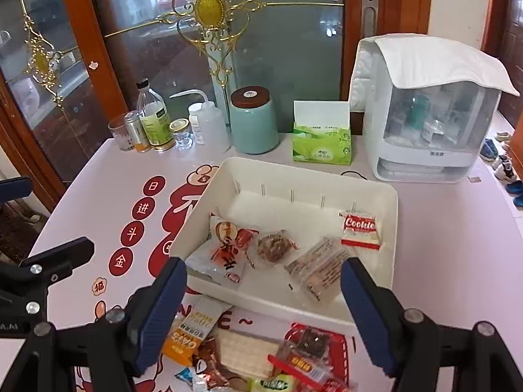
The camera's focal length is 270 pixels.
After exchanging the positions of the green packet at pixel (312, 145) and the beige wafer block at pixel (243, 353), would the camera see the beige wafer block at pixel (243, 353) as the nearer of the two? no
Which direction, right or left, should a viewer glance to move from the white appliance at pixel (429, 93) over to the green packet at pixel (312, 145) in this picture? left
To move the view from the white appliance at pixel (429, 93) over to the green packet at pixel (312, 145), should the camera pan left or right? left
